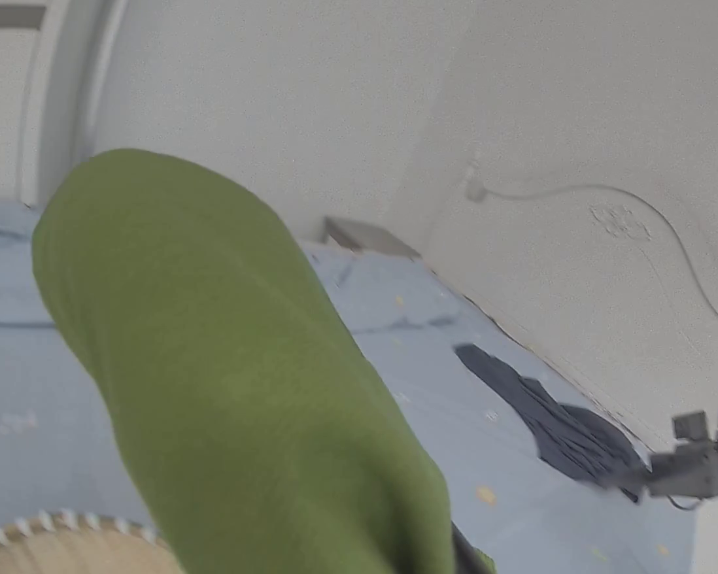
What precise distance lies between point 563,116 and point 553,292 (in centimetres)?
69.4

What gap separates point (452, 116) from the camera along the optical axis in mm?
1621

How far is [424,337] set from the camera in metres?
0.914

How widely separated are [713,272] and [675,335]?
22.1 cm

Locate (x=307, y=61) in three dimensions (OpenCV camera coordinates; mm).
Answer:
(-250, -1010, 1402)

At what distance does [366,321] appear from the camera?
0.835 metres

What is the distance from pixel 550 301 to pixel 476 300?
1.099 feet

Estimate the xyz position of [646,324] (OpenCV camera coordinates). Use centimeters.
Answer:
(88.6, 9.1, 82.7)

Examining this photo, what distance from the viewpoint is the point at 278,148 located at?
154.5 centimetres

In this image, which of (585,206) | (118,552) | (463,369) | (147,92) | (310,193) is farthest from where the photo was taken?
(310,193)

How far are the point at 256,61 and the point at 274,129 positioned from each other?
31.0 cm

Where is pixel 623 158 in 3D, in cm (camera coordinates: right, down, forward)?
(87.1, -46.9, 92.2)

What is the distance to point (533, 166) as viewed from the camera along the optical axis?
1208 mm

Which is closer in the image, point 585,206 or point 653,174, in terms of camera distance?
point 653,174

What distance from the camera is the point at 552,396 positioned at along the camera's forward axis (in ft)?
2.801

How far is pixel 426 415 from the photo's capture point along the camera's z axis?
1.980ft

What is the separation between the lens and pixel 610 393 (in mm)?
892

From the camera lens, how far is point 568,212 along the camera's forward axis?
3.532 feet

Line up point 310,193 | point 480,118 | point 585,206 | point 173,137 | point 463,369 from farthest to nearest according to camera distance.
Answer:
point 310,193 > point 480,118 > point 173,137 > point 585,206 > point 463,369

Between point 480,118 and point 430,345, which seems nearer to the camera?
point 430,345

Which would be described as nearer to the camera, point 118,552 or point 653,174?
point 118,552

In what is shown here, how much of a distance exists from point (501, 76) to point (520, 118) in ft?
0.915

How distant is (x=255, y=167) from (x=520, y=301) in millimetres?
1291
